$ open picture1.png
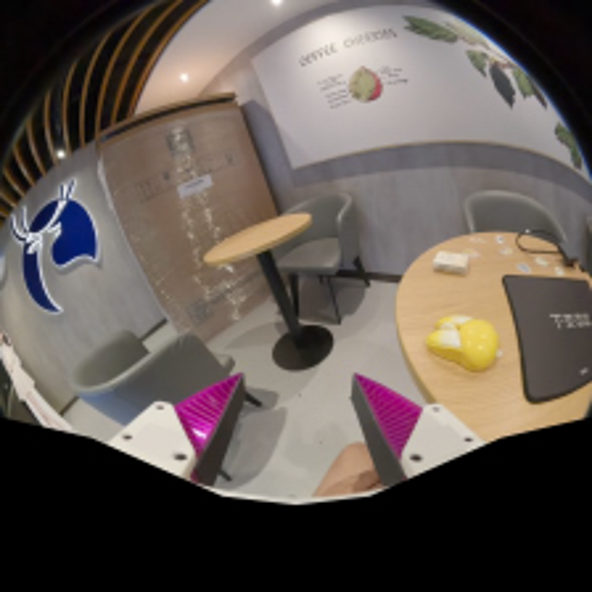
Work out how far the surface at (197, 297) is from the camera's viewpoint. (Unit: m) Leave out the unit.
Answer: 1.72
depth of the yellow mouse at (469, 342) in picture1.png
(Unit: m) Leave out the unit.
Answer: 0.19
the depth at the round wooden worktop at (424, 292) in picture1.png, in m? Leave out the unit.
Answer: 0.33
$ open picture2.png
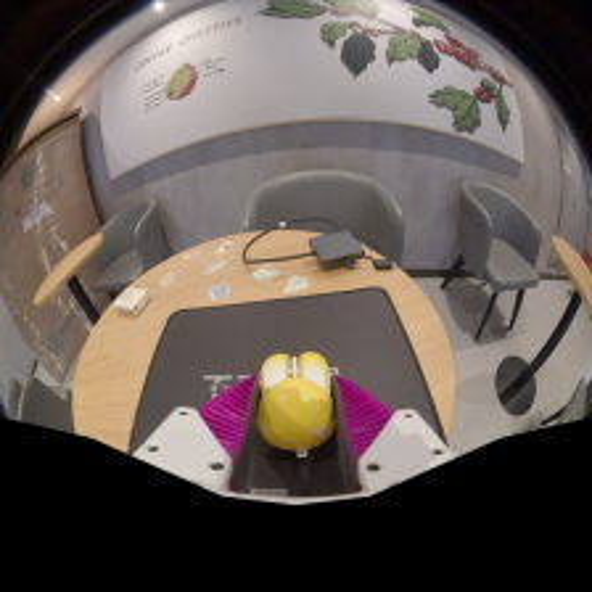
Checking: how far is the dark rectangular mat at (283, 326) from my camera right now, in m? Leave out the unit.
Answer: 0.27
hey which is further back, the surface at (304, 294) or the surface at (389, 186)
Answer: surface at (389, 186)
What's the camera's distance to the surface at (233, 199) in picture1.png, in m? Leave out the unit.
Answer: 1.71
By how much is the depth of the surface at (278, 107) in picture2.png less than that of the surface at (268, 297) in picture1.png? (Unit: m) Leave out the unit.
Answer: 1.29
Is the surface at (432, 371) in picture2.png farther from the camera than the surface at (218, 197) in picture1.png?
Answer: No
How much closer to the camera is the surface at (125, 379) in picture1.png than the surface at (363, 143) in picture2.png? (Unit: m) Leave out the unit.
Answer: 0.55
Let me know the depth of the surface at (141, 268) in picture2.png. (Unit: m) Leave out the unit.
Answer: 1.16
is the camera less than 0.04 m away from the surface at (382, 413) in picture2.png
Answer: No
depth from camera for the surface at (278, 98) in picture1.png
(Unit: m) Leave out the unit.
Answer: 1.29
